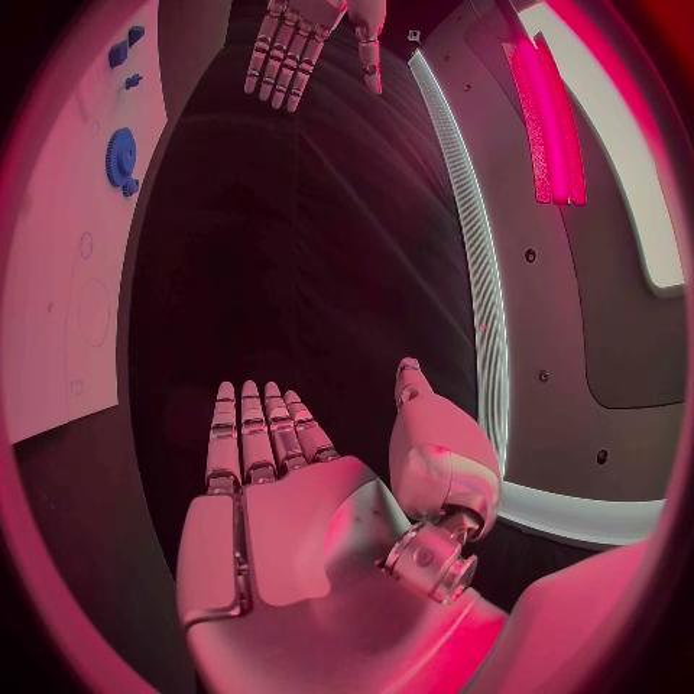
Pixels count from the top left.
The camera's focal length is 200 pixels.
- Check whether the distance from the camera to the point at x=247, y=249 exceeds 0.4 m.
- yep
- Give the depth of the point at x=435, y=269 relative to the camera.
- 1.078 m from the camera.
- Tell me how far into the scene the point at x=187, y=253 sits, measured from the camera.
- Roughly 0.432 m from the viewpoint.
- distance from the point at x=247, y=249 to the point at x=263, y=269?
- Roughly 0.074 m in a straight line.
- Is it the point at x=434, y=174 or the point at x=395, y=237 that's closer to the camera?
- The point at x=395, y=237 is in front.
- The point at x=263, y=269 vs the point at x=372, y=336, which is nearer the lens?
- The nearer one is the point at x=263, y=269.
- What's the 3D distance the point at x=372, y=336 to the point at x=435, y=269?
- Straight line: 0.658 m.
